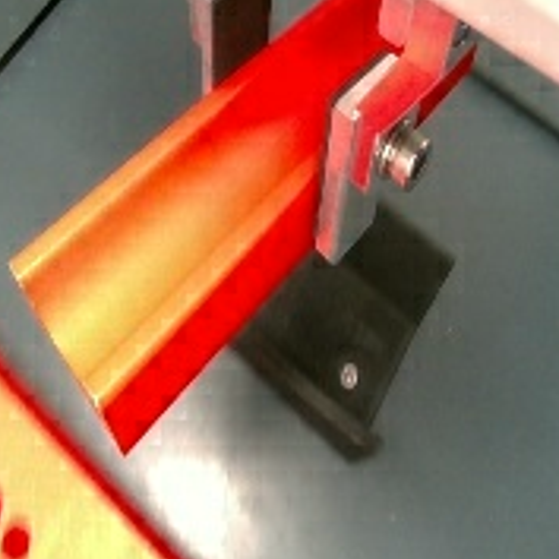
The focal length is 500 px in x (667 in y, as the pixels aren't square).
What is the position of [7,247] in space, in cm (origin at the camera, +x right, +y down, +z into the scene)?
(-18.4, -1.6, 32.5)

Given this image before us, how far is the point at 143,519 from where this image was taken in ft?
0.908

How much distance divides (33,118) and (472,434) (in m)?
0.339

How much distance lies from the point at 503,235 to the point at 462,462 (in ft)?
0.390

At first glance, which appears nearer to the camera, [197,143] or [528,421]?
[197,143]

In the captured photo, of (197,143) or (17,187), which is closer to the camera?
(197,143)

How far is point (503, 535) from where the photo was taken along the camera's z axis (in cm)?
29.4

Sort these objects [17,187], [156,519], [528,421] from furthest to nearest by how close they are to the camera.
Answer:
[17,187]
[528,421]
[156,519]

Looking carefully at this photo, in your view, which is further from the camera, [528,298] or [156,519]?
[528,298]

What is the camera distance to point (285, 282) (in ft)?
1.042

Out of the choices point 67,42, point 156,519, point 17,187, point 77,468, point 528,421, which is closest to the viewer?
point 77,468

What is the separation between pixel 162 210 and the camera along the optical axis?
12.0 cm

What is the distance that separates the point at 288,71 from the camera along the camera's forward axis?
0.493 ft

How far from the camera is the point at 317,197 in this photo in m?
0.143

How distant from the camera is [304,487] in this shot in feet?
0.970

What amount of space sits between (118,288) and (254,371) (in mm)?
206

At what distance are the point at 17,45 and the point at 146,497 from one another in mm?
272

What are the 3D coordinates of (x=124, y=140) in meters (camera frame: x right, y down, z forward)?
(-0.111, -0.075, 0.347)

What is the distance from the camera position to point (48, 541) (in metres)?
0.237

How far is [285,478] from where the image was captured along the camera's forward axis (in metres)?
0.297

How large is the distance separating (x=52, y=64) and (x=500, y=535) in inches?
15.17

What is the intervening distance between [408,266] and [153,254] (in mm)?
217

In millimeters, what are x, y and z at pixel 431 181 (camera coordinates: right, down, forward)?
(105, -51, 348)
